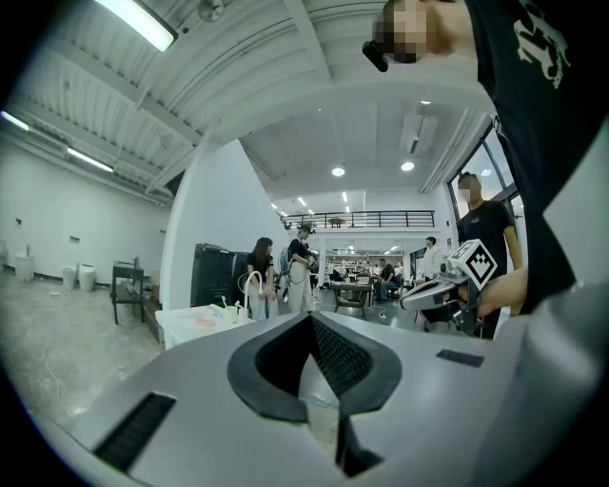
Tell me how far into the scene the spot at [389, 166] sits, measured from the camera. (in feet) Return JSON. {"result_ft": 20.4}
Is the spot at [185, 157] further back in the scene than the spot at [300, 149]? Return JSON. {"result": false}
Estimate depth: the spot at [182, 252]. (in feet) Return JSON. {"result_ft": 4.0}
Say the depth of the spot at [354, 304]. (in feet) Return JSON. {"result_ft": 7.3}
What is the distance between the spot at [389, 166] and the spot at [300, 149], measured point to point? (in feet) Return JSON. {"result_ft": 14.9}
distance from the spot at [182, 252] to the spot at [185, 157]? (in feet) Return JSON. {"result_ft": 5.7}
